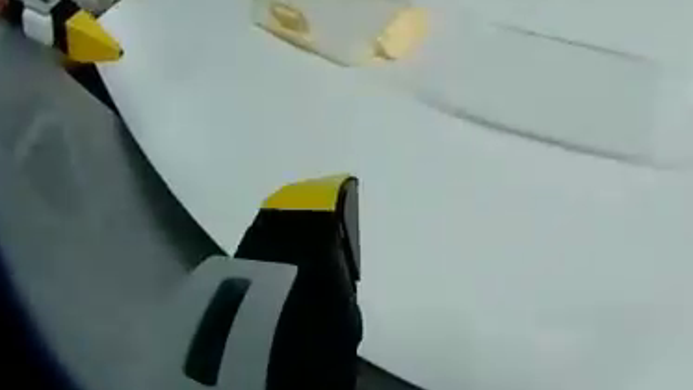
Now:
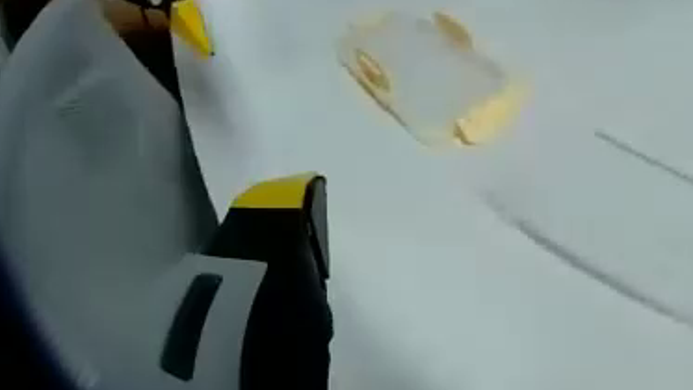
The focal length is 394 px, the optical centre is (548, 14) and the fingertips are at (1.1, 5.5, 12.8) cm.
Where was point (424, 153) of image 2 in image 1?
[350, 74]
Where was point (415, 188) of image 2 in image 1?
[351, 107]
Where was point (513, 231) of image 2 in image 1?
[452, 119]
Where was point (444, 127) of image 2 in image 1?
[365, 50]
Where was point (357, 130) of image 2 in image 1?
[284, 73]
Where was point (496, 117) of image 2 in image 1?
[412, 33]
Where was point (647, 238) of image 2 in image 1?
[579, 101]
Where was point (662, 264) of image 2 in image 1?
[600, 119]
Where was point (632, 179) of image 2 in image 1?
[551, 58]
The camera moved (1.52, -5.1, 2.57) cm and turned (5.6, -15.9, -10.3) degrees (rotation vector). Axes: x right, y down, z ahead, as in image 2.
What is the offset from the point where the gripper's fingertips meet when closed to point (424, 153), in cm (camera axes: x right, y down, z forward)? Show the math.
In image 1: (350, 74)
Lens distortion: too large to triangulate
Depth: about 27.7 cm
Right of the camera: about -9.5 cm
Down from the camera: about 10.6 cm
Offset = (right, down, depth) - fingertips = (-9.5, 10.6, 27.7) - (1.1, 5.5, 12.8) = (-10.6, 5.1, 14.9) cm
Between the fingers? no
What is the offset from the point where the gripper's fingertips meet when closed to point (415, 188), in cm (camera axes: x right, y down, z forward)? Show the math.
In image 1: (351, 107)
Lens distortion: too large to triangulate
Depth: about 24.7 cm
Right of the camera: about -9.4 cm
Down from the camera: about 12.3 cm
Offset = (right, down, depth) - fingertips = (-9.4, 12.3, 24.7) - (1.1, 5.5, 12.8) = (-10.5, 6.8, 11.9) cm
Between the fingers? no
